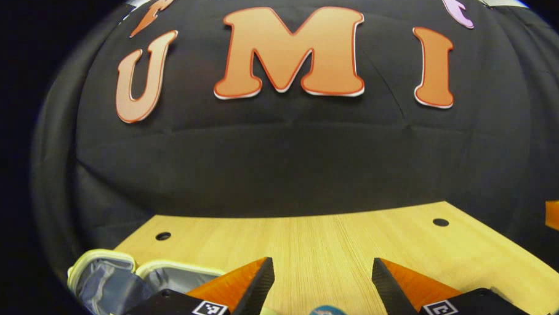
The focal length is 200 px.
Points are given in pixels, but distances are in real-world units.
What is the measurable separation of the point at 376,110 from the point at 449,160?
300 millimetres

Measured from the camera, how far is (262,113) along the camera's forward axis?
463 mm

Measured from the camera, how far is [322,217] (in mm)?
516

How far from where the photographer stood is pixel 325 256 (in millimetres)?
348

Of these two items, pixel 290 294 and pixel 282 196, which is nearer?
pixel 290 294

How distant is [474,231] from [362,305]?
0.386 meters

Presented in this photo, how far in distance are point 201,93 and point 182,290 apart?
1.641ft

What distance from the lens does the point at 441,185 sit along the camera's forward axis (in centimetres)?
44.3

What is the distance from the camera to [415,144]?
1.381ft

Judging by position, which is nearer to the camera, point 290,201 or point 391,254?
point 391,254

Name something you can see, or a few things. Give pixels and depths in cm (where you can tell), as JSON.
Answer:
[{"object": "suitcase", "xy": [113, 282]}, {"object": "wooden table", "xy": [323, 240], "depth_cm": 40.7}]

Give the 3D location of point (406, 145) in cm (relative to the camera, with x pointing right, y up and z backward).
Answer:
(31.8, 4.4, -42.5)

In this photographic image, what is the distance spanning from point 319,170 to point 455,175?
440mm

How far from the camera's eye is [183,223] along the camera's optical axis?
55.6cm

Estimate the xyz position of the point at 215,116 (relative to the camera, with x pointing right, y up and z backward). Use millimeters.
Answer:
(-165, 118, -475)

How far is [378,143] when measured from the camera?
431 millimetres

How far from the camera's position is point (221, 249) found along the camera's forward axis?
0.411m

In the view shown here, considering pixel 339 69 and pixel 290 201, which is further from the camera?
pixel 290 201
